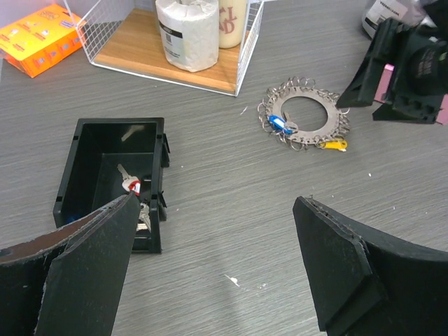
Q1. Which way should the gripper move sideways to bump into the yellow key at column 339, row 145, right or left, from the camera's view?
A1. Right

Q2. When adding a border on one side to centre the pink box at column 386, row 77, which side gets the border, right or left?
A2. Right

